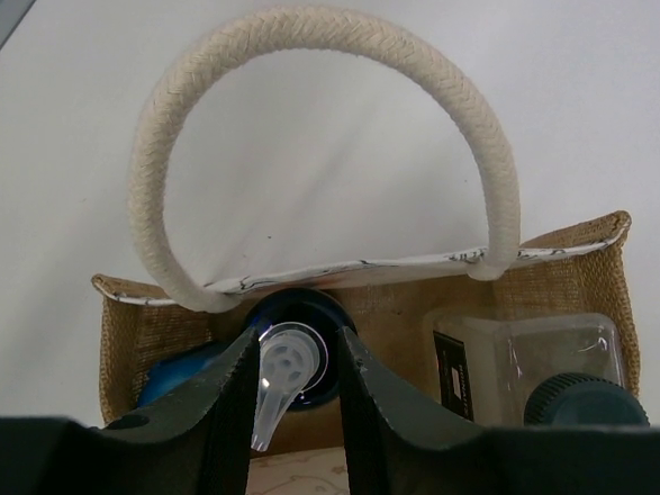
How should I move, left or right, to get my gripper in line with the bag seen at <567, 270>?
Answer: Right for the bag seen at <567, 270>.
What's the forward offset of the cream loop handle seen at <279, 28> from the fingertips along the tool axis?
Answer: Approximately 0.9 in.
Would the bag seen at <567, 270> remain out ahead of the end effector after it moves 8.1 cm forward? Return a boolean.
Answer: false
